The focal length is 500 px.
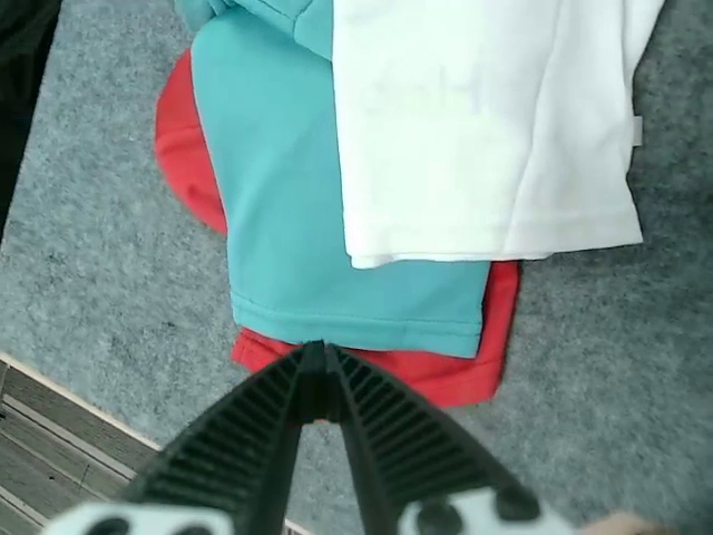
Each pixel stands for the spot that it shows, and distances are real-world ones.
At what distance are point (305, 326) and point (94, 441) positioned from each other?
3.686 ft

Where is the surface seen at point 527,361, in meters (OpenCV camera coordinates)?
(0.088, 0.047, 0.255)

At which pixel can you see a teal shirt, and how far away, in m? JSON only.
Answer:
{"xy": [290, 202], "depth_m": 0.232}

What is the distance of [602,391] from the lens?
0.799ft

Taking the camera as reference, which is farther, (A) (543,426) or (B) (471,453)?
(A) (543,426)

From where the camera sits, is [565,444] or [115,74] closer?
[565,444]

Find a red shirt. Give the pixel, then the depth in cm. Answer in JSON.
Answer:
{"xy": [189, 144], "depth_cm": 28.9}

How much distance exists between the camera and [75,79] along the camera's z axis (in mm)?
346

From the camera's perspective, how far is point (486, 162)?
0.689 feet

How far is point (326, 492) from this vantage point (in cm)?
28.9

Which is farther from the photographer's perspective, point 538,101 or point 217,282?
point 217,282

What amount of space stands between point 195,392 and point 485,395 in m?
0.179

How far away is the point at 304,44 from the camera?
8.19 inches

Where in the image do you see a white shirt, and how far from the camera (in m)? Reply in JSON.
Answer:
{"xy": [480, 123], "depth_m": 0.205}

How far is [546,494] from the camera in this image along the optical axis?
25.1 centimetres

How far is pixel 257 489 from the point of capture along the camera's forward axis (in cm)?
8.1

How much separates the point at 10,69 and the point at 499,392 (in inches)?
18.80

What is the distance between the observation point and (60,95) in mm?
350

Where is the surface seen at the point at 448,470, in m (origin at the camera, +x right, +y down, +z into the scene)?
(0.016, 0.034, 0.084)

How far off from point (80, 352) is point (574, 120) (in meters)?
0.332
